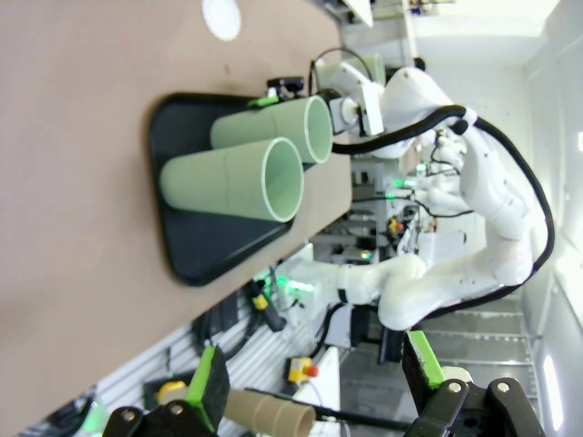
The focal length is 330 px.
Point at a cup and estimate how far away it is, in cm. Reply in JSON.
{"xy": [253, 179], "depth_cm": 30.6}
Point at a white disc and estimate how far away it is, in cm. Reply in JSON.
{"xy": [221, 14], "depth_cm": 45.2}
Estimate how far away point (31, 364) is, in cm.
23.2
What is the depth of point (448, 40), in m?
3.06
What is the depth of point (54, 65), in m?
0.24
